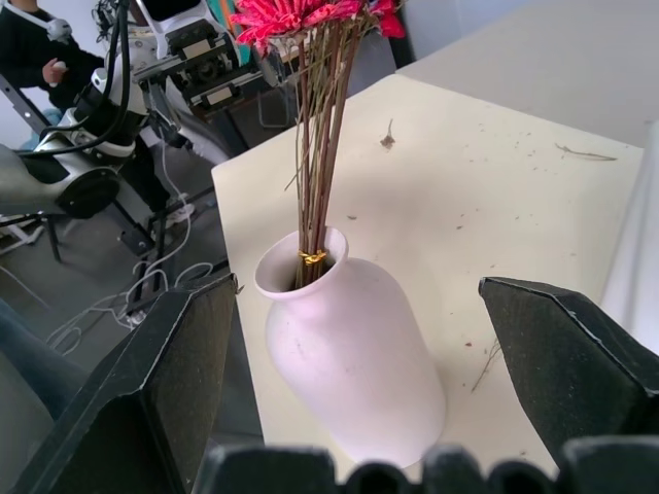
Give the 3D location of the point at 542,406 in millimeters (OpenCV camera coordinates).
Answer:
(43, 31, 79)

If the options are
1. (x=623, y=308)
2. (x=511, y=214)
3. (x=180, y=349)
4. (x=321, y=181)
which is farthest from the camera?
(x=511, y=214)

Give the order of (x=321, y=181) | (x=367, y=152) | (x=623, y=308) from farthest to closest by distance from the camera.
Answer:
(x=367, y=152), (x=623, y=308), (x=321, y=181)

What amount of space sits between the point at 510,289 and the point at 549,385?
0.076 feet

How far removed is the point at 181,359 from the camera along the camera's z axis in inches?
2.67

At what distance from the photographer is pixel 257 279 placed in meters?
0.18

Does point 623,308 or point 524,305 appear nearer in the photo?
point 524,305

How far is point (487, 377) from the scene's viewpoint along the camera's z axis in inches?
10.25

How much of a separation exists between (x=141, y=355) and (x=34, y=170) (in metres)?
0.38

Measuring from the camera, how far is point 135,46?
1.079ft

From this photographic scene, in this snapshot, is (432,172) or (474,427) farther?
(432,172)

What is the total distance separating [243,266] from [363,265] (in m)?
0.29

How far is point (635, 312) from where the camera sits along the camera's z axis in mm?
246

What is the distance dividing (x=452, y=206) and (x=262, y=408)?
0.860ft

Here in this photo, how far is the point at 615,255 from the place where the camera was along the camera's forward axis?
0.29 m

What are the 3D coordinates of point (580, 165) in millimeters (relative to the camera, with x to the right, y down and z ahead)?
(245, -78, 385)

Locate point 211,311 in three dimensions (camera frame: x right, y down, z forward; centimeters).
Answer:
(-2.4, 1.4, 8.7)

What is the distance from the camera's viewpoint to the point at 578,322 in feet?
0.23

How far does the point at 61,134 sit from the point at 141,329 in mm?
381

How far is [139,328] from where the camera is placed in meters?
0.07

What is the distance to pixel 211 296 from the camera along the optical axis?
88 millimetres

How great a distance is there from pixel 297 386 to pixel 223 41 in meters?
0.24

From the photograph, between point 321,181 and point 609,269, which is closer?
point 321,181
